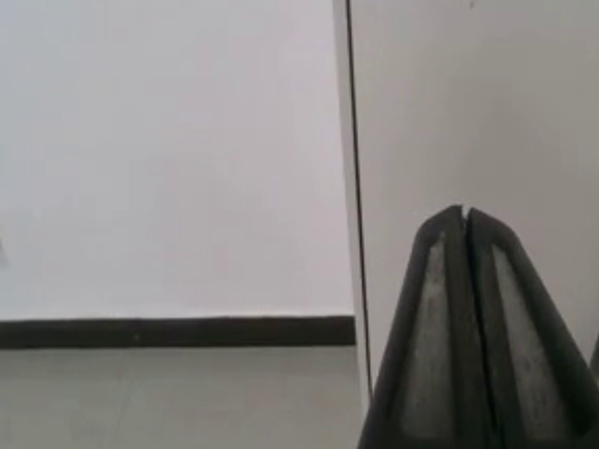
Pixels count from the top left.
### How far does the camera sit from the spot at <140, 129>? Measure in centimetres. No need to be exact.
87

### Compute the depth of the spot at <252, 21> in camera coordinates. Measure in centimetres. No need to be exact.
76

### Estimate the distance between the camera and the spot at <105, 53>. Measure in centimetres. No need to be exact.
81

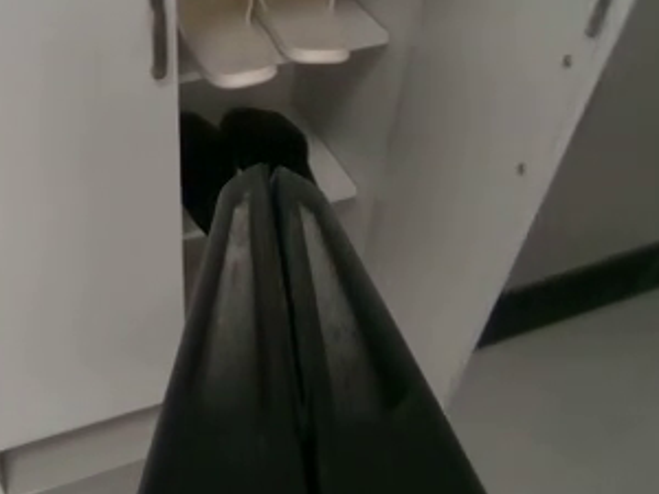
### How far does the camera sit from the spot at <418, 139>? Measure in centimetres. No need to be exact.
72

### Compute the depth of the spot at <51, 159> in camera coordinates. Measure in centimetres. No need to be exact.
51

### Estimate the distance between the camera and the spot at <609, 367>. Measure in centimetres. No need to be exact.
117

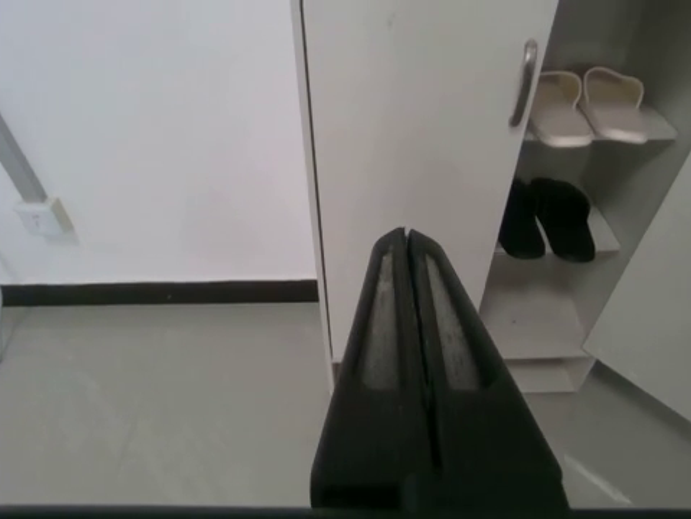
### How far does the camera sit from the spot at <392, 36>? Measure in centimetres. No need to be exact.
44

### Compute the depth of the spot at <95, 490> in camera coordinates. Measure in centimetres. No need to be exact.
83

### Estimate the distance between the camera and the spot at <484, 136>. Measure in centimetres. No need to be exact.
52

